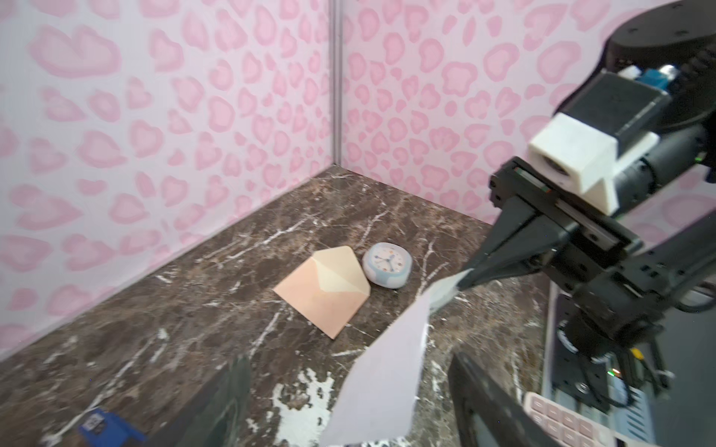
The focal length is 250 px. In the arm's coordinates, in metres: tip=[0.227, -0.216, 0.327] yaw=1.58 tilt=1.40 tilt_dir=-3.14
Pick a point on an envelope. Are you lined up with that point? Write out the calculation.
Envelope: pixel (326, 289)
Going straight down, the gripper lands: below the image
Gap right in the image: about -0.034 m
Gap up in the image: about 0.292 m
Image right, in the arm's axes = (cos(yaw), sin(yaw)) = (cos(1.58), sin(1.58)) = (-0.009, 1.000)
Image up, in the arm's axes = (-sin(yaw), cos(yaw)) = (-1.000, -0.009)
Move = gap right * image right + gap up * image up = -0.034 * (-0.009, 1.000) + 0.292 * (-1.000, -0.009) = (-0.292, -0.037) m
Target = tip + move = (0.227, -0.216) + (-0.292, -0.037) = (-0.065, -0.253) m
Length of the move = sqrt((-0.292)^2 + (-0.037)^2) = 0.294 m
Lined up (within 0.02 m)? 0.294 >= 0.02, so no
